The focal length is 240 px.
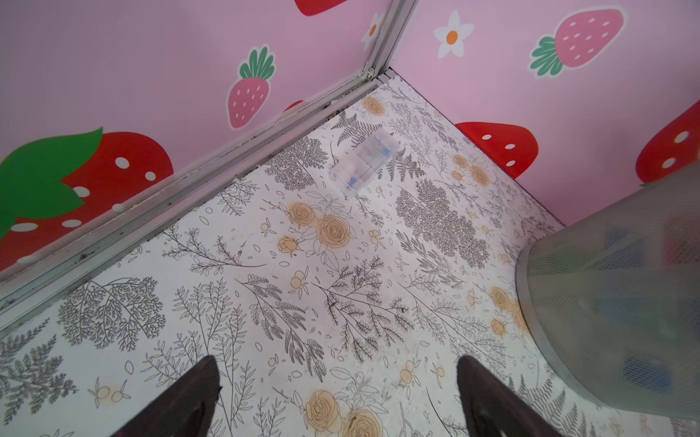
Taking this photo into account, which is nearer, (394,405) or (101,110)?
(101,110)

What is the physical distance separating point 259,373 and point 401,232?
216mm

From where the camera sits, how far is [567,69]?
370 millimetres

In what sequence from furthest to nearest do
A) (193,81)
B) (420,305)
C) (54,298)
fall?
1. (420,305)
2. (193,81)
3. (54,298)

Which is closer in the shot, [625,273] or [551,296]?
[625,273]

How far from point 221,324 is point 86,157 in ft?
0.55

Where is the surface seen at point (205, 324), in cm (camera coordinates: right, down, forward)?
(-11.3, 7.4, 20.5)

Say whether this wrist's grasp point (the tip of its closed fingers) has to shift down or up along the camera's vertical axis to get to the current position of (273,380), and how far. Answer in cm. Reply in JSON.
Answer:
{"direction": "down", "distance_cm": 6.7}

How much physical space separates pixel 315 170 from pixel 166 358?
227mm

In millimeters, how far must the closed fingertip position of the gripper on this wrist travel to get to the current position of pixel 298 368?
140

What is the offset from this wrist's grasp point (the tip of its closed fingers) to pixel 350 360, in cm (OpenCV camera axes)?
(1.0, 6.5, 13.7)

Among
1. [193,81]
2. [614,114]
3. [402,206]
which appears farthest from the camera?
[614,114]

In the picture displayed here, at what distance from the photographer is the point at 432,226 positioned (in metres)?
0.34

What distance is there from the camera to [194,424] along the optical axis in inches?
3.13

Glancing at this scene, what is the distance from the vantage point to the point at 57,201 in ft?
0.66

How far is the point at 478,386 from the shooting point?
0.08 m

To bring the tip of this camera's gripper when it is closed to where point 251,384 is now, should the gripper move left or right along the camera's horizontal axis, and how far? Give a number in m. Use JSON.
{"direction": "left", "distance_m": 0.071}

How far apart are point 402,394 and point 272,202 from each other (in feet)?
0.74

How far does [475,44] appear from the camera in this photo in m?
0.41

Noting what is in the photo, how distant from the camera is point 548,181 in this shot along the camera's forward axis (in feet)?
1.53

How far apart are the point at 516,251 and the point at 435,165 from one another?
17.6 centimetres

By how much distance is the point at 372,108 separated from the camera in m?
0.41

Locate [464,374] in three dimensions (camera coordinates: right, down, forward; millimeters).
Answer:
(45, 48, 88)

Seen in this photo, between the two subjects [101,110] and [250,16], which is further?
[250,16]

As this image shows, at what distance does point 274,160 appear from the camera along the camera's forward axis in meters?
0.30

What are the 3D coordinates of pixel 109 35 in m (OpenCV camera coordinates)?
(-0.150, -0.119, 0.159)

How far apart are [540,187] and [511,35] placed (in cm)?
25.8
